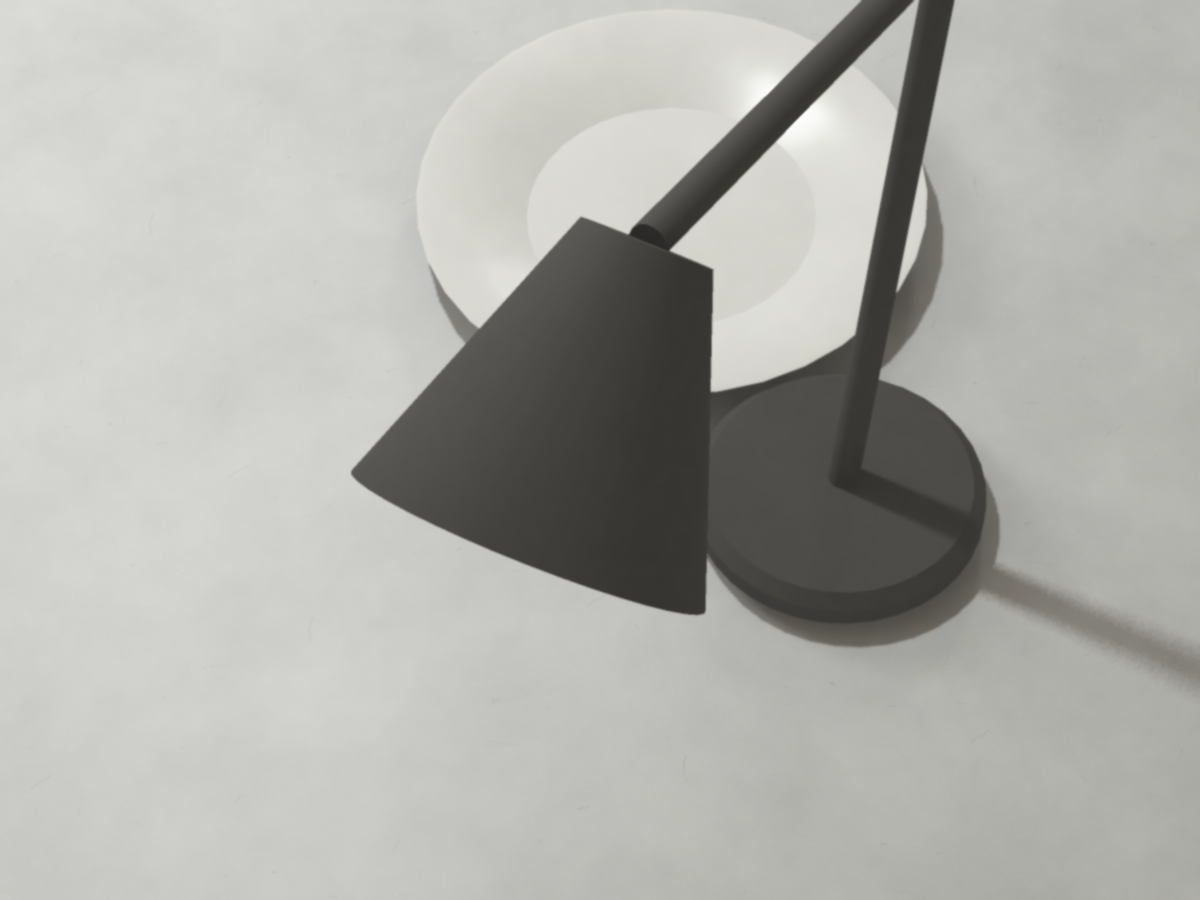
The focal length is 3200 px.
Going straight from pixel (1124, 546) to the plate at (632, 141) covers 0.9 feet.
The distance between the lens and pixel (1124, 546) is 3.9 feet.
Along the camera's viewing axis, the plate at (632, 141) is 4.3 feet out.
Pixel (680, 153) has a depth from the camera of 4.3 feet.
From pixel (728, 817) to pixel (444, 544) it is 0.5 feet.
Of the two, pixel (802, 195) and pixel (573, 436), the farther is pixel (802, 195).
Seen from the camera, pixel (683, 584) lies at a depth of 2.9 feet.
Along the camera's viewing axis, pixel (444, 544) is 4.0 feet out.
